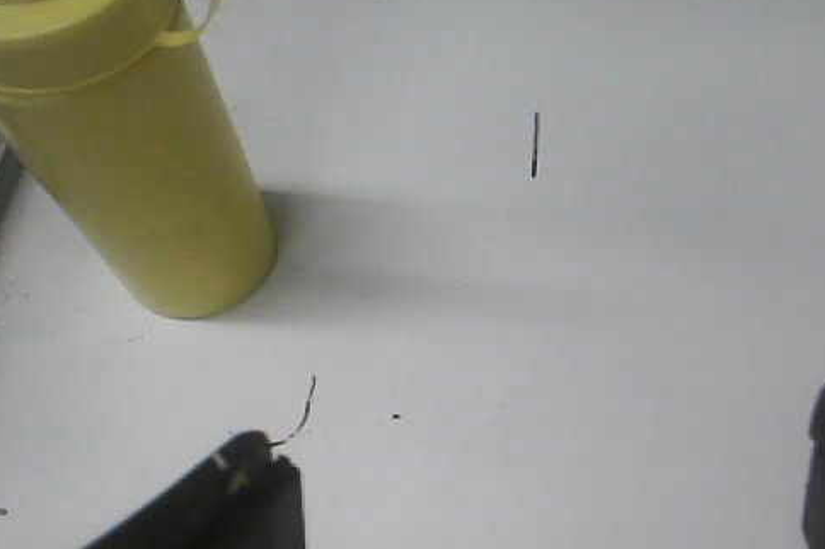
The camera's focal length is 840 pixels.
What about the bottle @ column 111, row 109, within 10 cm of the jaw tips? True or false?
False
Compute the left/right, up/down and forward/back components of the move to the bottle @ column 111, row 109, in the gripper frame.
Left: 11.9 cm, up: 2.7 cm and forward: 13.1 cm
